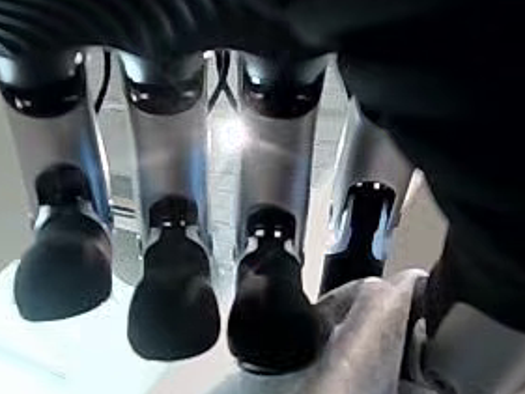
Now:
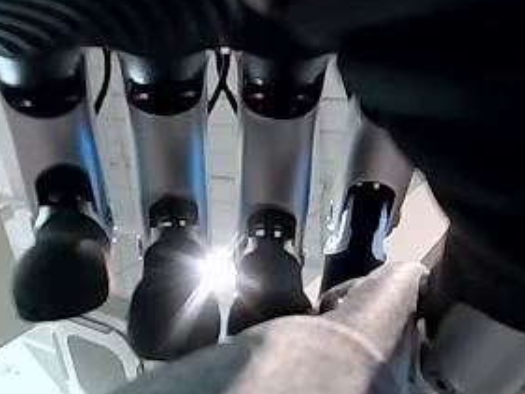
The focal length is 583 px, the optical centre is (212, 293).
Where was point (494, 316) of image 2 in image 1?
on the gripper
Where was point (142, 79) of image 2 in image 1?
on the gripper
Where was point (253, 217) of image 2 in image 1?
on the gripper
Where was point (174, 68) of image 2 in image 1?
on the gripper
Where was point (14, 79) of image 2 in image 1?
on the gripper
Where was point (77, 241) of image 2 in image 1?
on the gripper
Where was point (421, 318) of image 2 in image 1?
on the gripper
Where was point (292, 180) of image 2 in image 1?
on the gripper
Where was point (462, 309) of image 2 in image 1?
on the gripper
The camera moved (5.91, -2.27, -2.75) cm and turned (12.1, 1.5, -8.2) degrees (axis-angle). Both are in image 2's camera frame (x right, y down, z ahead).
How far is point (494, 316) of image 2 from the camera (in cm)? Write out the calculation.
In image 1: it moves with the camera, so can't triangulate
Depth: about 8.6 cm
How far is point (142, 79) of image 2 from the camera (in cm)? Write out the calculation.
In image 1: it moves with the camera, so can't triangulate
Depth: about 12.8 cm
